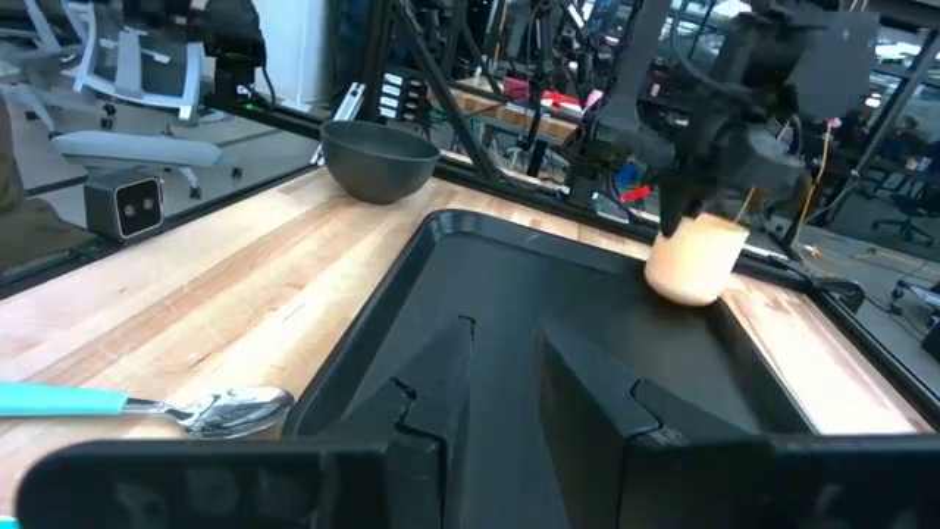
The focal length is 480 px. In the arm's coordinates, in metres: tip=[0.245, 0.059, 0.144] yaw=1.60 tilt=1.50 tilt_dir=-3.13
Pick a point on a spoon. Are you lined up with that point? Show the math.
Spoon: at (243, 410)
Going straight down, the gripper lands: below the picture
Offset right in the picture ~ -0.105 m
Offset up in the picture ~ 0.108 m
Picture right, in the arm's axes = (cos(yaw), sin(yaw)) = (cos(1.60), sin(1.60)) = (-0.029, 1.000)
Picture up, in the arm's axes = (-sin(yaw), cos(yaw)) = (-1.000, -0.029)
Move = offset right * picture right + offset up * picture up = -0.105 * (-0.029, 1.000) + 0.108 * (-1.000, -0.029) = (-0.105, -0.108) m
New position = tip + move = (0.245, 0.059) + (-0.105, -0.108) = (0.140, -0.049) m
Length of the move = sqrt((-0.105)**2 + (-0.108)**2) = 0.151 m
Lined up (within 0.02 m)? 0.151 >= 0.02, so no
